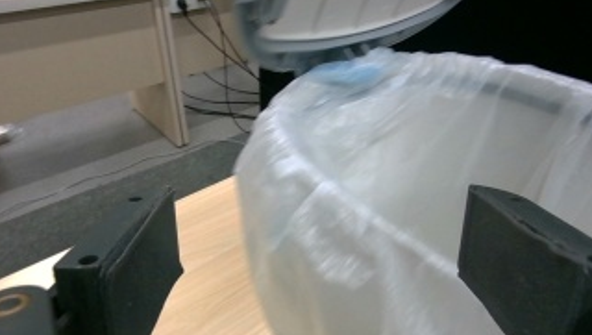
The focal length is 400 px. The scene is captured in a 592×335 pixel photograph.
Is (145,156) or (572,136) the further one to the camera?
(145,156)

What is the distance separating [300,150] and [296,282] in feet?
0.188

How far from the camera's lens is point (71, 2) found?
1.290m

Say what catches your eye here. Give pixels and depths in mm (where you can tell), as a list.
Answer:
- beige desk (34, 60): 1303 mm
- wooden table (213, 321): 380 mm
- grey lid (348, 2): 226 mm
- bin liner (413, 235)

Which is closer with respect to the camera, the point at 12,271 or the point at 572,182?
the point at 572,182

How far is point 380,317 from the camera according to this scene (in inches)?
5.19

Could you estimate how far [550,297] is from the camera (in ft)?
0.228

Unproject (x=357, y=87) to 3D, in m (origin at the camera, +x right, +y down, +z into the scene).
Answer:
(0.038, -0.049, 0.252)

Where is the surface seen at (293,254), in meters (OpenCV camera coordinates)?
(-0.001, 0.034, 0.158)

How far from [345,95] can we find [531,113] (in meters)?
0.124

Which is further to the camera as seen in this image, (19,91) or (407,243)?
(19,91)

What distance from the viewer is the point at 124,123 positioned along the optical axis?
201.5 centimetres

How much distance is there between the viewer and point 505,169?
279 millimetres

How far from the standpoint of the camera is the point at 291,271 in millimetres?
163

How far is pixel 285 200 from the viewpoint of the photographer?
0.167 metres

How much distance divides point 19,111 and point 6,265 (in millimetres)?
513

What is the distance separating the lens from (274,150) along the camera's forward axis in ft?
0.604

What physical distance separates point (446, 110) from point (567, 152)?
7.7cm
